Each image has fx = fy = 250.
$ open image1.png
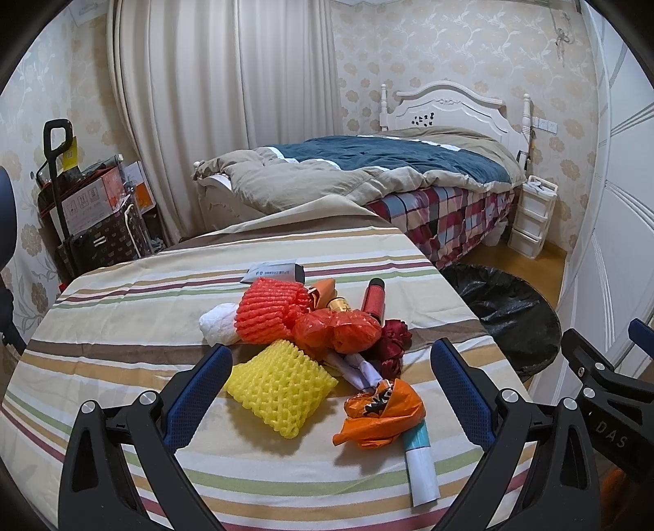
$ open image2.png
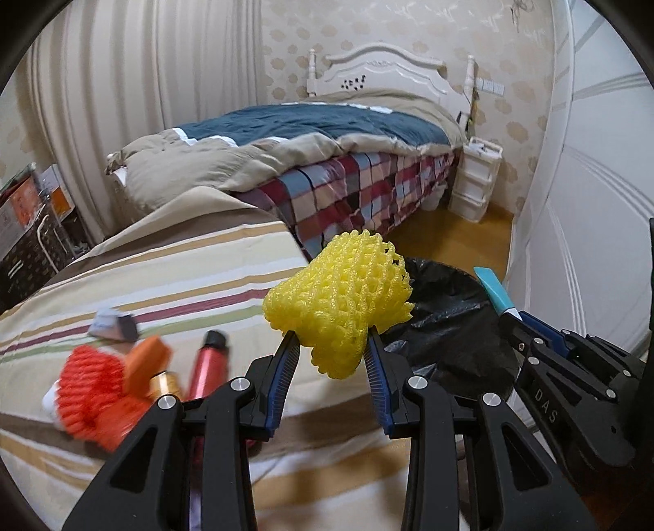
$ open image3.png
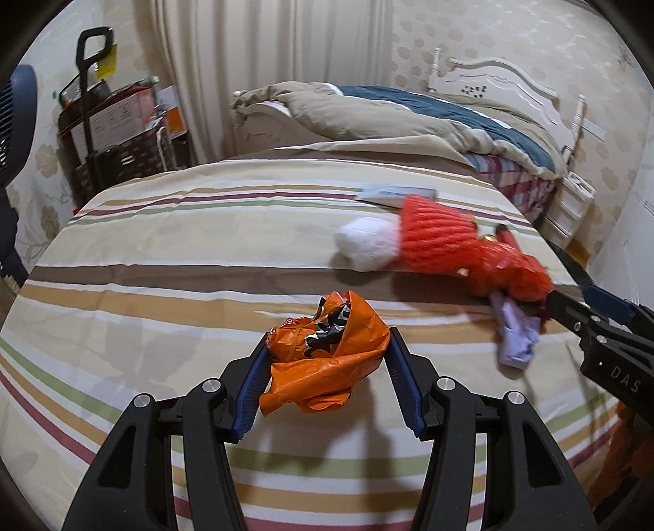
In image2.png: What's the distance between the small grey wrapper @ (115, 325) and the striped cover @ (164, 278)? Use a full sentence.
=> Measured point to point, the small grey wrapper @ (115, 325) and the striped cover @ (164, 278) are 3.6 in apart.
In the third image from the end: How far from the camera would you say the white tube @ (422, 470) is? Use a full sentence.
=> The photo places the white tube @ (422, 470) at a depth of 5.0 in.
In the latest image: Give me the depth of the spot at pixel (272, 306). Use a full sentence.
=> Looking through the camera, the spot at pixel (272, 306) is about 6.7 in away.
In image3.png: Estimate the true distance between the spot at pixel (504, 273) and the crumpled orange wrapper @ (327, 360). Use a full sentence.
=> The distance separating the spot at pixel (504, 273) and the crumpled orange wrapper @ (327, 360) is roughly 5.6 in.
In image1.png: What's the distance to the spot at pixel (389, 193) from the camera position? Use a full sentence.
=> From the lens, the spot at pixel (389, 193) is about 25.6 in away.
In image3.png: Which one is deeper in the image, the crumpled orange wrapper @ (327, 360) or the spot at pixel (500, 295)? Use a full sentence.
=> Of the spot at pixel (500, 295) and the crumpled orange wrapper @ (327, 360), the camera is farther from the spot at pixel (500, 295).
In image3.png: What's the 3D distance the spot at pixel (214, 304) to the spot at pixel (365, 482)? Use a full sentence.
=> In the real scene, the spot at pixel (214, 304) and the spot at pixel (365, 482) are separated by 6.0 in, point to point.
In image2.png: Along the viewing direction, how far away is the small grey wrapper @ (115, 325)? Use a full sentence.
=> The depth of the small grey wrapper @ (115, 325) is 6.2 in.
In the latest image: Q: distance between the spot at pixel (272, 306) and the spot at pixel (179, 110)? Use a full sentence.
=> Between the spot at pixel (272, 306) and the spot at pixel (179, 110), the distance is 66.5 in.
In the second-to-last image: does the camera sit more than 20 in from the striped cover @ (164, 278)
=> No.
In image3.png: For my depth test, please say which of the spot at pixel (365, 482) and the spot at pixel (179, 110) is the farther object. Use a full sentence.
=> For the spot at pixel (365, 482) versus the spot at pixel (179, 110), the deeper object is the spot at pixel (179, 110).
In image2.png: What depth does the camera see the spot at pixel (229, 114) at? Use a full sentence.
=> The range from the camera to the spot at pixel (229, 114) is 58.3 in.
